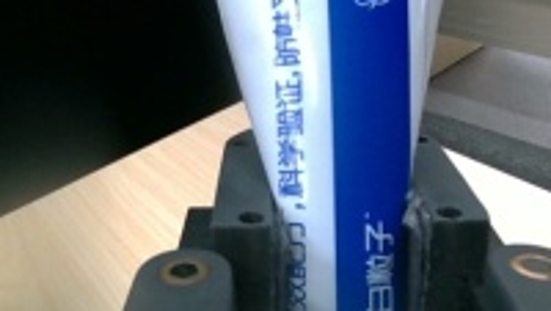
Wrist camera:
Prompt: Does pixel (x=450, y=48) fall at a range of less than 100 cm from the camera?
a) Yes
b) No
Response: b) No

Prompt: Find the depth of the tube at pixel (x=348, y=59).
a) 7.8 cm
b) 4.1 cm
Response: a) 7.8 cm

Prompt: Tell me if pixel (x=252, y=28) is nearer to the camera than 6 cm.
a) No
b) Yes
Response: a) No

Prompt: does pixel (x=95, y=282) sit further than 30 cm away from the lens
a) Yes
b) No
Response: a) Yes

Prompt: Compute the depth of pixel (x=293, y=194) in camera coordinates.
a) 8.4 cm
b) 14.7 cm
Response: a) 8.4 cm

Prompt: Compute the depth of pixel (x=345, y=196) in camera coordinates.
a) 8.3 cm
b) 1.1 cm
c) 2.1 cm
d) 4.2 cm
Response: a) 8.3 cm

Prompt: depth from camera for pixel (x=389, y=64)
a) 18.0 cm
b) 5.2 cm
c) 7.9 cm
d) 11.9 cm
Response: c) 7.9 cm

